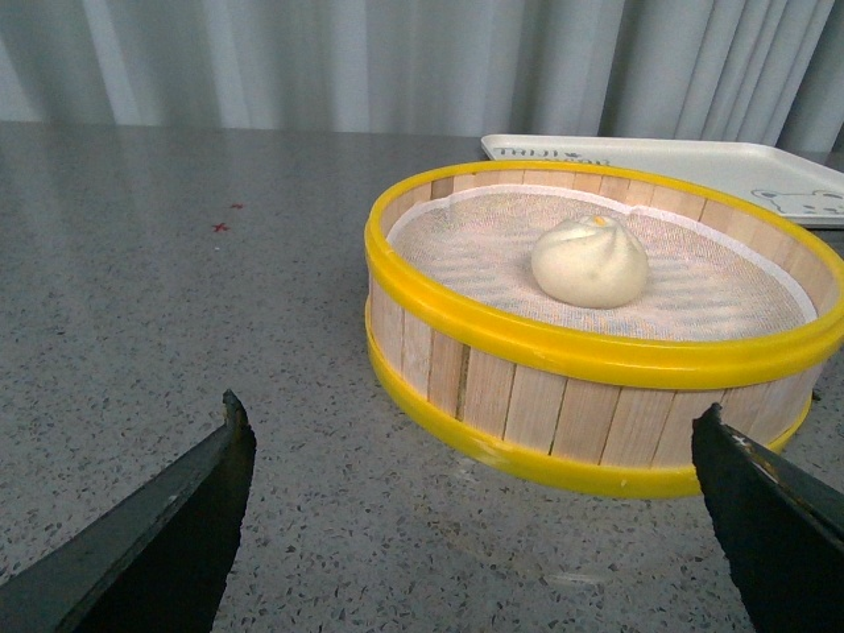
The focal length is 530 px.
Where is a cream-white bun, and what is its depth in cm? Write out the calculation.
Pixel: (590, 263)
Endpoints: (530, 262), (648, 262)
Apparent size = 648 - 530 = 118 px
Actual size ~ 5.7 cm
Distance from the camera = focal length * actual size / apparent size = 530 * 5.7 / 118 = 25.6 cm
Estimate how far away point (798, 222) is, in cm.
45.5
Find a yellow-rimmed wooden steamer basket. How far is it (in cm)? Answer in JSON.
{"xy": [580, 402], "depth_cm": 17.8}
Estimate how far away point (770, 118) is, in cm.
70.0
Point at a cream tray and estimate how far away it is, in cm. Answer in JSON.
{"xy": [739, 165], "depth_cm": 63.1}
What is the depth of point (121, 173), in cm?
51.0
